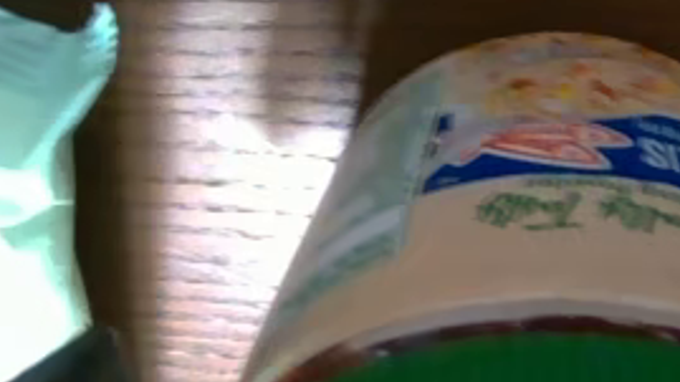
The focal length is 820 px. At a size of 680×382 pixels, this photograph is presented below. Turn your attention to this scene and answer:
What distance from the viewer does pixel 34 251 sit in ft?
0.36

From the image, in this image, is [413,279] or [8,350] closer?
[413,279]

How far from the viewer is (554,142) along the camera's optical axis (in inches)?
3.09

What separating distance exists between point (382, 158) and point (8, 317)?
5.5cm

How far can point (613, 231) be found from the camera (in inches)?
2.60

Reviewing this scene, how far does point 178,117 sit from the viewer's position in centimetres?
12.5

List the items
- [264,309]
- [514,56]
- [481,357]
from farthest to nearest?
[264,309] > [514,56] > [481,357]

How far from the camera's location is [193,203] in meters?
0.13

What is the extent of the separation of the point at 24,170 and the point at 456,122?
0.166ft

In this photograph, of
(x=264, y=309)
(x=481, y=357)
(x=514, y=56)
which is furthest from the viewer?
(x=264, y=309)

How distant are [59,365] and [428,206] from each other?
42mm

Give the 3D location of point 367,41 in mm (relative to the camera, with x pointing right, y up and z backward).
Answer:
(4, 21, -112)

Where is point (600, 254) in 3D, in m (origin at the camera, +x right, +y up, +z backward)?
(0.021, -0.005, -0.064)

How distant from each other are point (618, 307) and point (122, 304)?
104mm

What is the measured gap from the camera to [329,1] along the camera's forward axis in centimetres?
11.0

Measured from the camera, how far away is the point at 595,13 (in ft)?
0.34

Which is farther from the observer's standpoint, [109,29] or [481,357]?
[109,29]

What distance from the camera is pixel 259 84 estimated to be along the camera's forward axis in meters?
0.12

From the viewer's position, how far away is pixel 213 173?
12.9cm

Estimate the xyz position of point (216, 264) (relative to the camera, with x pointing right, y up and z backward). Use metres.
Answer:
(-0.019, -0.011, -0.138)

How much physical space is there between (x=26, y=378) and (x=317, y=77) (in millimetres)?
52

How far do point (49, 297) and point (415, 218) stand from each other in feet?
0.19
